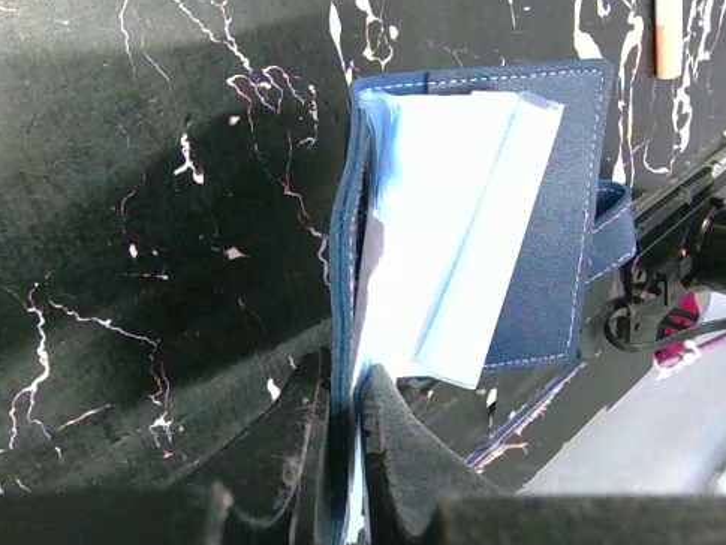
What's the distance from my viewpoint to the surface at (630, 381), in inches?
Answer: Roughly 18.4 in.
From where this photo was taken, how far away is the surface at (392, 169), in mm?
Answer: Around 142 mm.
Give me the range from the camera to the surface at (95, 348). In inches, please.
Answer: I'd estimate 7.5 in.
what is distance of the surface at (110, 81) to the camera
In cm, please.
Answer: That's 17.3 cm.
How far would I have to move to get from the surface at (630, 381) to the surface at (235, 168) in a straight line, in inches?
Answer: About 14.6 in.
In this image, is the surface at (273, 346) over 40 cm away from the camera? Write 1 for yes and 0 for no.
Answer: 0
